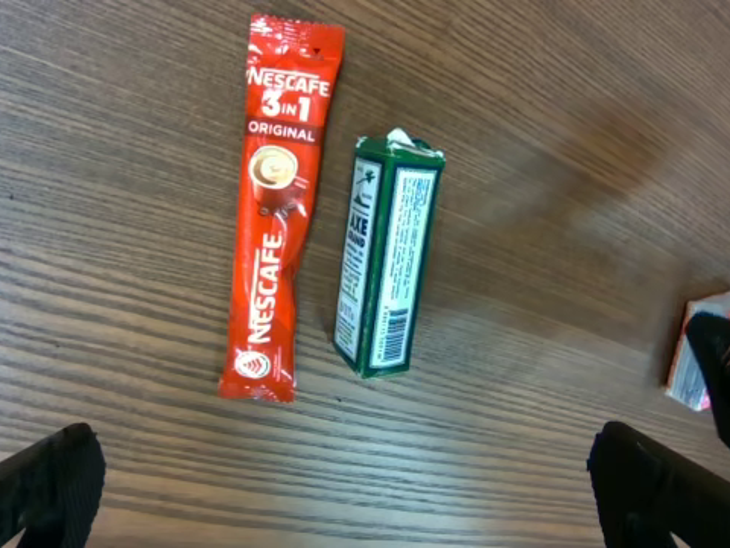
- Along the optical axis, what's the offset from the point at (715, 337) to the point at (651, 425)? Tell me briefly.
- Just about 9.2 cm.
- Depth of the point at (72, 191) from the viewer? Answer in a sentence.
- It's 17.5 cm away.
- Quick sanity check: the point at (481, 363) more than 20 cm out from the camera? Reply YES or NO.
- YES
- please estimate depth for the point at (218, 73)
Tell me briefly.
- Roughly 18.1 cm from the viewpoint.
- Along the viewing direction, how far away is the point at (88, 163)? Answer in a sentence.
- It's about 17.4 cm away.
